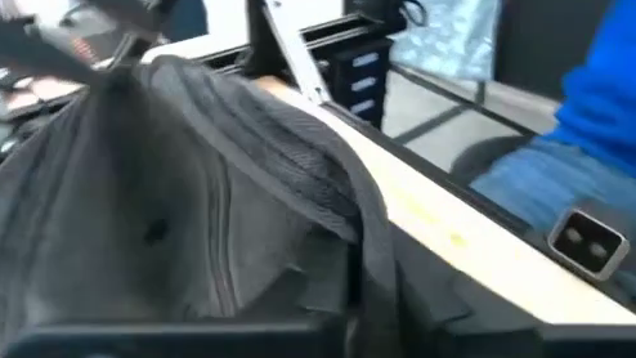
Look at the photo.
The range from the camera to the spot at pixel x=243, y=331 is 0.036 meters.
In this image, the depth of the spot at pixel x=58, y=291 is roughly 0.134 meters.
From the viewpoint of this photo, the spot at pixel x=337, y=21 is 0.686 meters away.
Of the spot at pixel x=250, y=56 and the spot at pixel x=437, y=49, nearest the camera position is the spot at pixel x=250, y=56.
